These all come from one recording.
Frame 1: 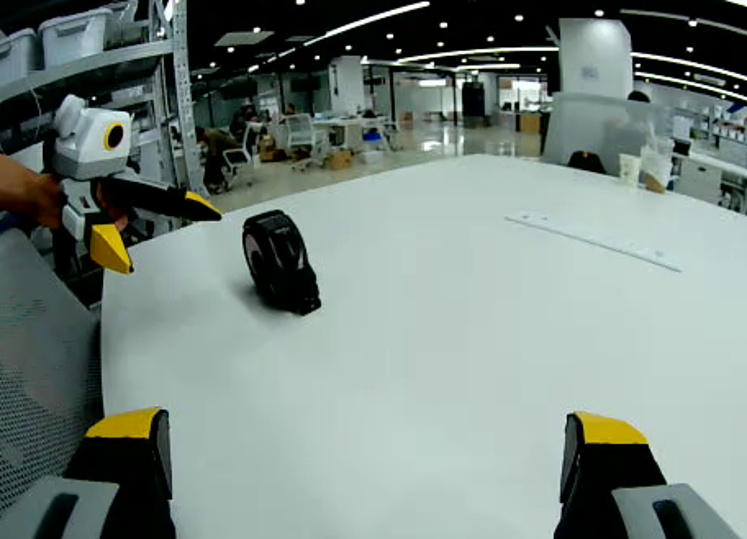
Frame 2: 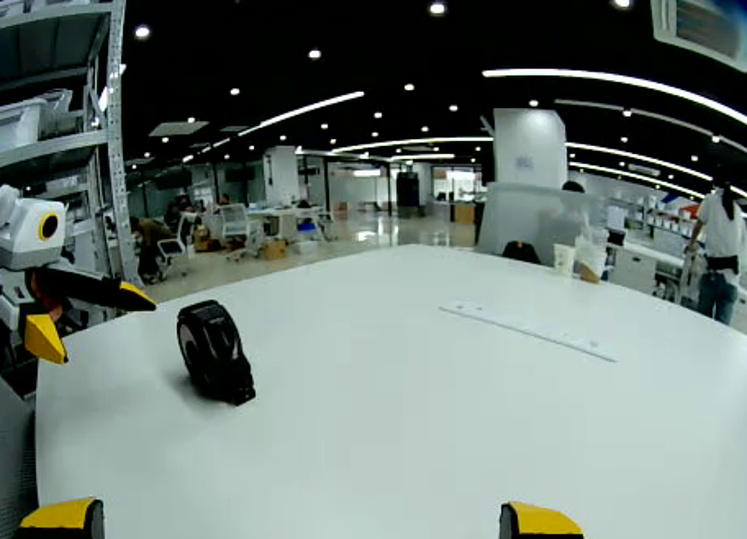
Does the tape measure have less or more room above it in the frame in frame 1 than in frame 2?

less

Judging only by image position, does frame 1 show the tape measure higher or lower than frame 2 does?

higher

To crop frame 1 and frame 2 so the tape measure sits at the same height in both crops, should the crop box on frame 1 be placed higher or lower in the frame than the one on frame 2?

higher

